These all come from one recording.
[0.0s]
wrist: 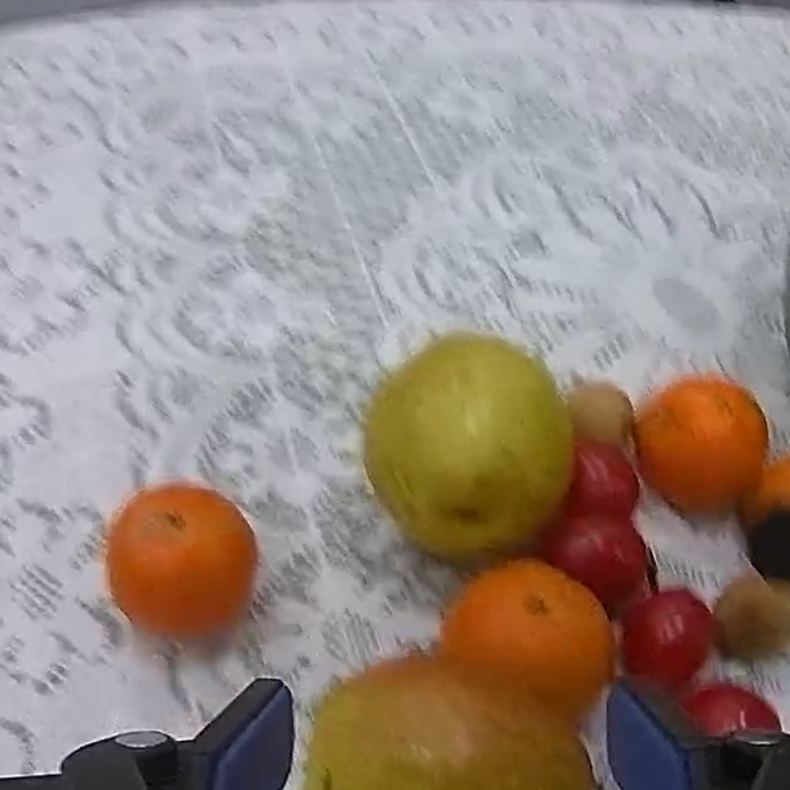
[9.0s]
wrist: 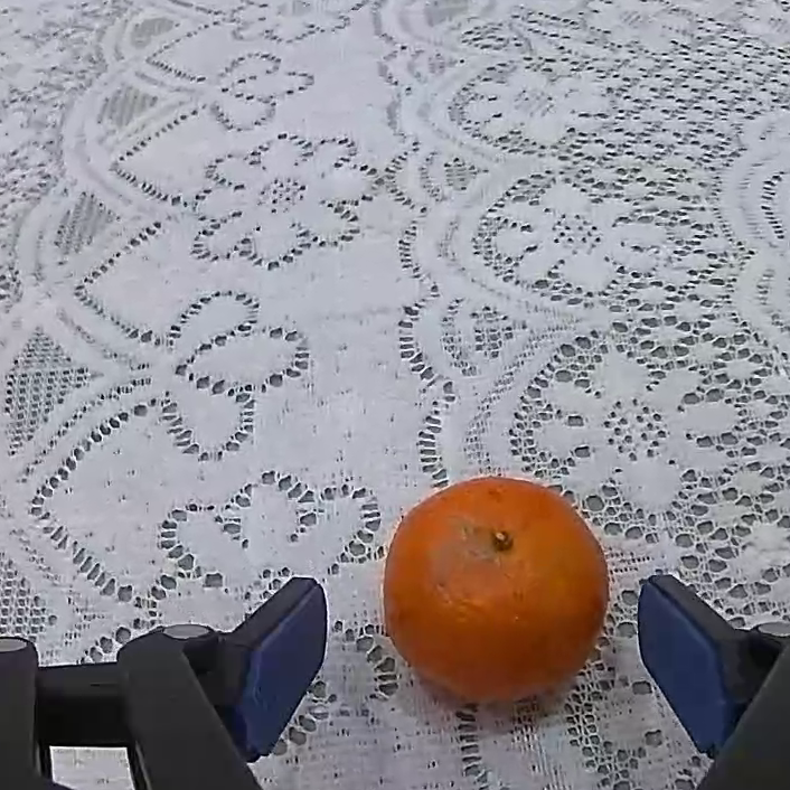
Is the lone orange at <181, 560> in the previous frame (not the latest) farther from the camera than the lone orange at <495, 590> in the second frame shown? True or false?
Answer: true
